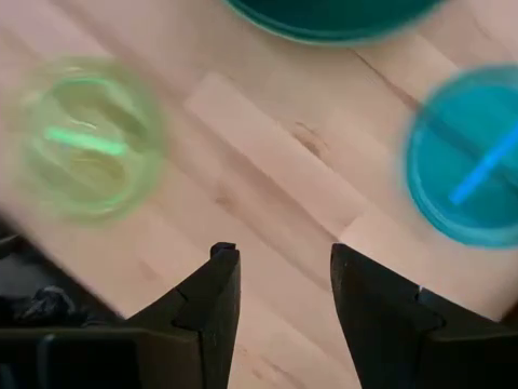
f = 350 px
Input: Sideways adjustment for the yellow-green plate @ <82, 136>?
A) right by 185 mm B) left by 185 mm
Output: B) left by 185 mm
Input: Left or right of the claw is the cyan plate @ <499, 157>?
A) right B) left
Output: A) right
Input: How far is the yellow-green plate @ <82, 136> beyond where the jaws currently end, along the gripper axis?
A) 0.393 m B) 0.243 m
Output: B) 0.243 m
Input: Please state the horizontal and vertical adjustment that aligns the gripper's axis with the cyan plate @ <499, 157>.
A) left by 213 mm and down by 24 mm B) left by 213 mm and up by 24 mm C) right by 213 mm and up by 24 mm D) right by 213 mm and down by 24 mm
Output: D) right by 213 mm and down by 24 mm
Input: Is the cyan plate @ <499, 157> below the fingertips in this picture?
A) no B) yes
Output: A) no
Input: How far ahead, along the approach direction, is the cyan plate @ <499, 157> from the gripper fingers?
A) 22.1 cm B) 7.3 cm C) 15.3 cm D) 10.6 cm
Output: A) 22.1 cm
